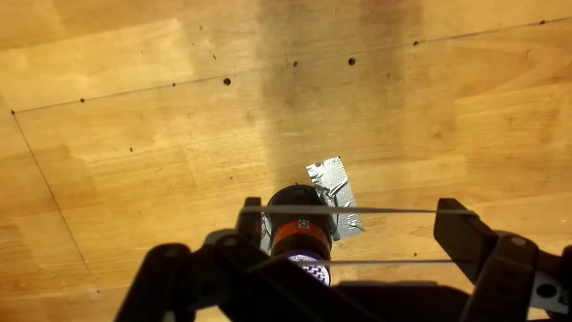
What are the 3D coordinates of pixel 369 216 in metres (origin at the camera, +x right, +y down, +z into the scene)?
(0.121, 0.079, 0.480)

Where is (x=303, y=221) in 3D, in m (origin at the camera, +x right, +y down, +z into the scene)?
(0.020, 0.070, 0.395)

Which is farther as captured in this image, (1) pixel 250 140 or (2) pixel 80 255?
(2) pixel 80 255

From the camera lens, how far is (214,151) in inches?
17.88

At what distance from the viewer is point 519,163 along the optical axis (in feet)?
1.441

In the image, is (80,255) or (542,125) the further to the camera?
(80,255)

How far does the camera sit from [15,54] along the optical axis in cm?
41.7

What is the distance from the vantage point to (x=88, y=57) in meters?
0.414

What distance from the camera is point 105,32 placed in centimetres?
40.2

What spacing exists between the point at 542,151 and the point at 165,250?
1.634 feet

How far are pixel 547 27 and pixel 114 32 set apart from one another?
509 mm

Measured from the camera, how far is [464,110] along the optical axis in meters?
0.416

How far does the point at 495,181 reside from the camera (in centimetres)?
45.1

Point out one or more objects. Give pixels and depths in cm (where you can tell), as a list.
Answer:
- pale rubber band (384,210)
- cup (302,233): 37.1 cm

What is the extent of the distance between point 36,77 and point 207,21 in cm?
24.1

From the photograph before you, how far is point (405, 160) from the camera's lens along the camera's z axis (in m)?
0.446

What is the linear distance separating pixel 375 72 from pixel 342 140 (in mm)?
95
